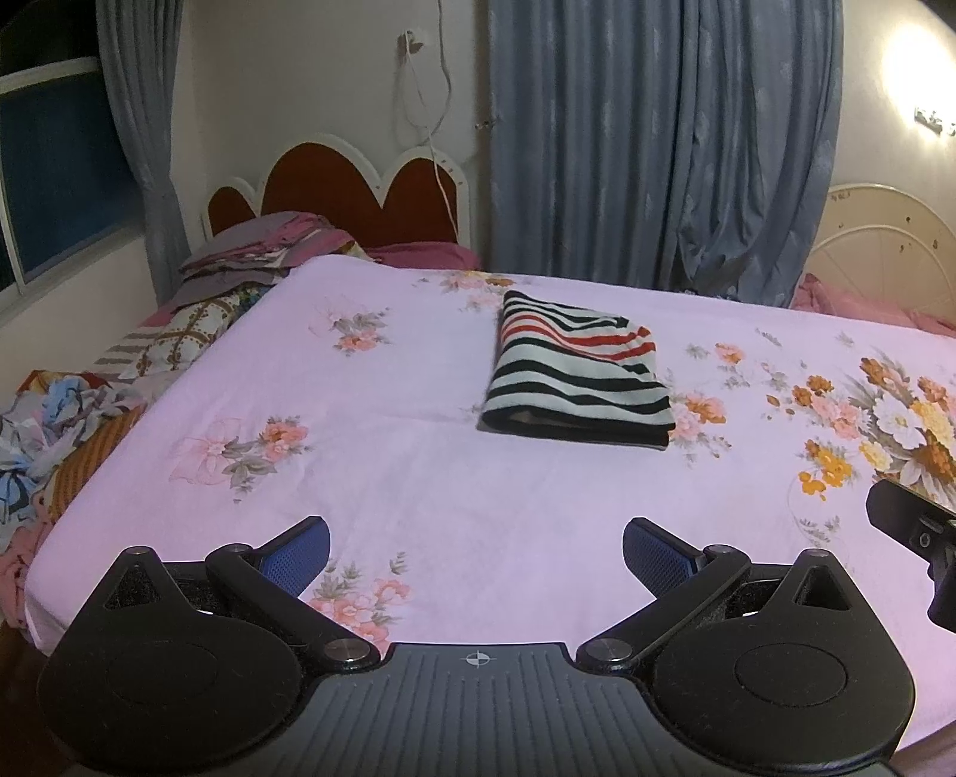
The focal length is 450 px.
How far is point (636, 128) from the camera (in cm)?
142.8
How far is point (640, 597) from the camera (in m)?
0.368
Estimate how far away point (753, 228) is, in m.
1.415
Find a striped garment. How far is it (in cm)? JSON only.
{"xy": [575, 370], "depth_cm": 53.4}
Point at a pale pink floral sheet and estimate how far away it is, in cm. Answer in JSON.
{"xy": [336, 406], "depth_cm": 58.8}
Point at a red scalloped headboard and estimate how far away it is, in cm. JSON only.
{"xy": [313, 176], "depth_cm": 172.8}
